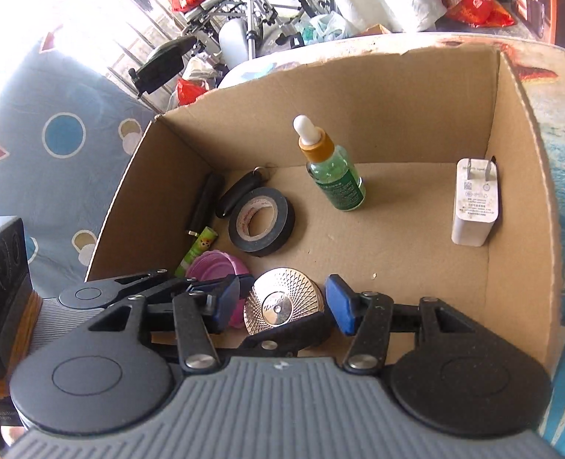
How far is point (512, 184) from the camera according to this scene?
120 millimetres

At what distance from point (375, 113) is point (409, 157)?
0.193ft

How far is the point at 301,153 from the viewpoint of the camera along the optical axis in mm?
261

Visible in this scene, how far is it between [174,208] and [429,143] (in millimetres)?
264

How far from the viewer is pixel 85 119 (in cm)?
99.7

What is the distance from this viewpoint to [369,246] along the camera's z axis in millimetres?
224

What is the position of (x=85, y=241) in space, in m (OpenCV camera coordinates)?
(-0.943, 0.072, 1.087)

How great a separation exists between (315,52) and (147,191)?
32.2cm

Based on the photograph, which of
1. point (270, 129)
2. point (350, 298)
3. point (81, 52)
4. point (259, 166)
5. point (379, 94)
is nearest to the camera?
point (350, 298)

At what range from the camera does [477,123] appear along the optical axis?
0.490 ft

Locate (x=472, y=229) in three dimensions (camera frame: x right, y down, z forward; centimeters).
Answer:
(12.7, 0.2, 15.4)

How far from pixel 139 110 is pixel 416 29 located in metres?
1.409

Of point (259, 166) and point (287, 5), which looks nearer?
point (259, 166)

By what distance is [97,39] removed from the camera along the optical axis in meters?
0.957

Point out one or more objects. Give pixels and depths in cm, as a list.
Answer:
- cardboard box [514, 197]: 11.6 cm

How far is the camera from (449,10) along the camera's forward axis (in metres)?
0.736

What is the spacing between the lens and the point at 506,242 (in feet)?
0.426

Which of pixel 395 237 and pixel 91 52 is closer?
pixel 395 237
